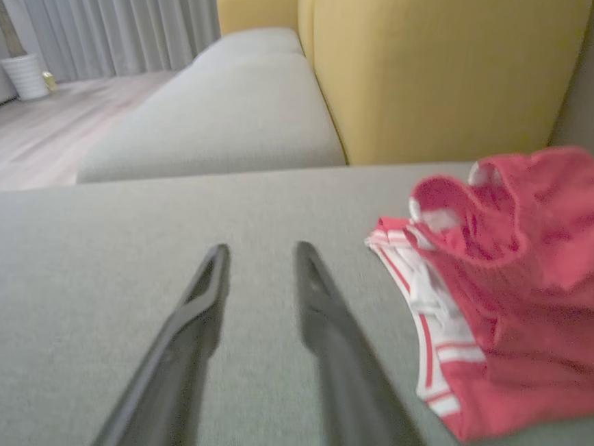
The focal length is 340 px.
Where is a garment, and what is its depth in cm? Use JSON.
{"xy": [538, 296], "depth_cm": 17.4}
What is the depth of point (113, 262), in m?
0.327
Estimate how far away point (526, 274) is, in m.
0.169
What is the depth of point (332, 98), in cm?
85.0
